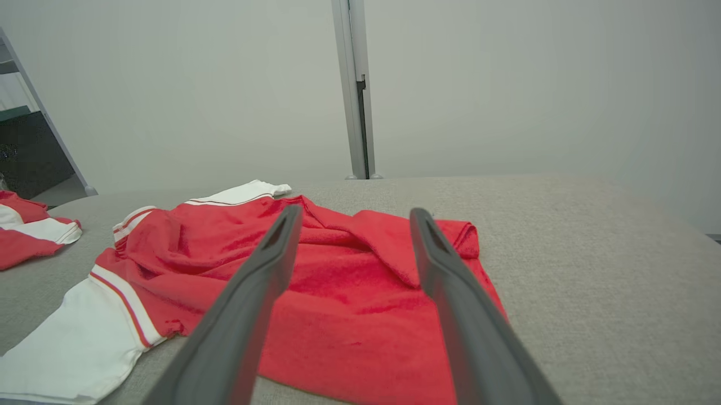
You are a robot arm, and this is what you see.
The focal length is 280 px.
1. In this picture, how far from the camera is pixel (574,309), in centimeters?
Roughly 20.8 centimeters.
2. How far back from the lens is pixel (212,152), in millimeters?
Roughly 794 millimeters.
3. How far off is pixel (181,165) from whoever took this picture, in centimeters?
Roughly 83.4 centimeters.
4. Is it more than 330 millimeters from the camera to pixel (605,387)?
No.
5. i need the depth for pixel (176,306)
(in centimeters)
Roughly 23.1 centimeters.
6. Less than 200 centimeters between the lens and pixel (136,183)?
Yes.
